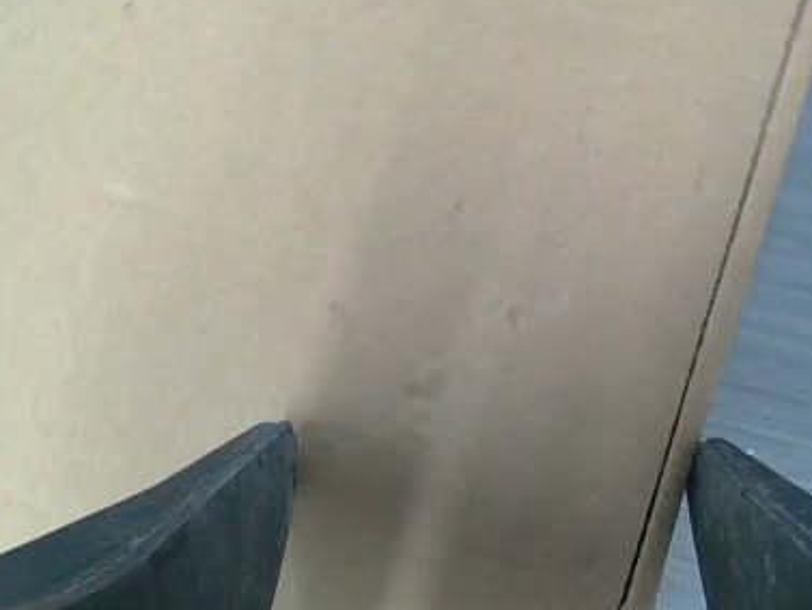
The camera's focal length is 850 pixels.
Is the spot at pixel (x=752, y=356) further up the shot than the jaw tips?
yes

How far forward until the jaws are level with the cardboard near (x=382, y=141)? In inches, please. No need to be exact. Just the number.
2

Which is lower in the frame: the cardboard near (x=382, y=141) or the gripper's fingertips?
the gripper's fingertips

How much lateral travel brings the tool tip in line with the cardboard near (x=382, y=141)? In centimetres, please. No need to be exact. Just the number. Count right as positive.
-2

